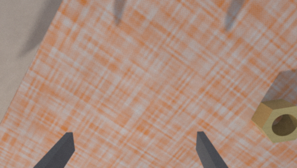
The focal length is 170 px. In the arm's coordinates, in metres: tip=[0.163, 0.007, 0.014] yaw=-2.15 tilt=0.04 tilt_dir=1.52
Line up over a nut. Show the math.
Nut: at (283, 127)
Spot straight below the gripper: (140, 110)
Gap right in the picture ≈ 0.155 m
Gap up in the picture ≈ -0.014 m
Picture right, in the arm's axes = (cos(yaw), sin(yaw)) = (cos(-2.15), sin(-2.15)) = (-0.547, -0.837)
Picture up, in the arm's axes = (-sin(yaw), cos(yaw)) = (0.837, -0.547)
Move = gap right * picture right + gap up * picture up = 0.155 * (-0.547, -0.837) + (-0.014) * (0.837, -0.547) = (-0.097, -0.122) m
New position = tip + move = (0.163, 0.007) + (-0.097, -0.122) = (0.066, -0.115) m
Length of the move = sqrt((-0.097)^2 + (-0.122)^2) = 0.156 m
Lined up to begin with (within 0.02 m)? 0.156 >= 0.02, so no
